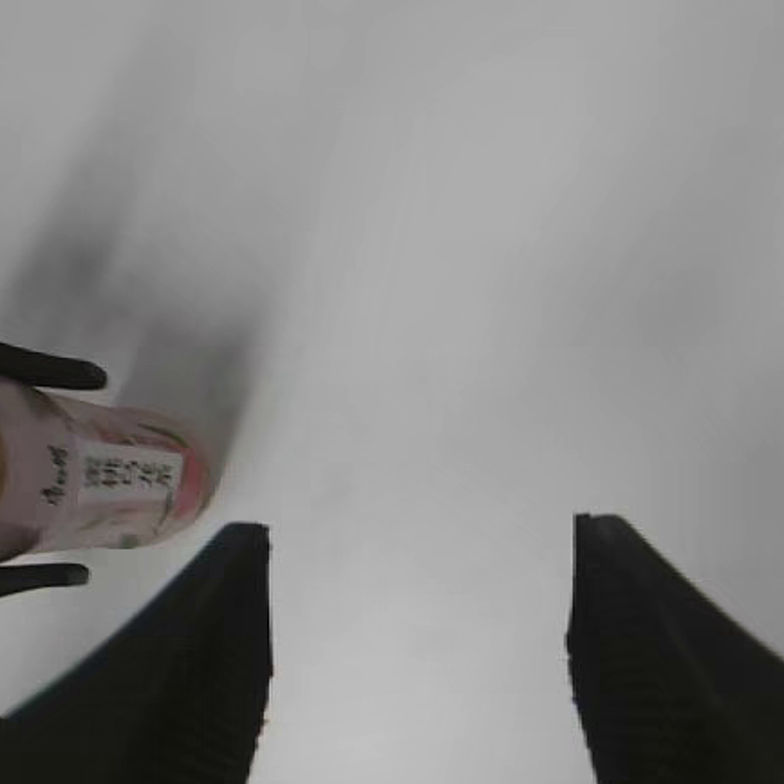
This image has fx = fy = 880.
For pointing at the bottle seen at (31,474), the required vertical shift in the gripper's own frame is down.
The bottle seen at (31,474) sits 203 mm from the gripper's fingertips.
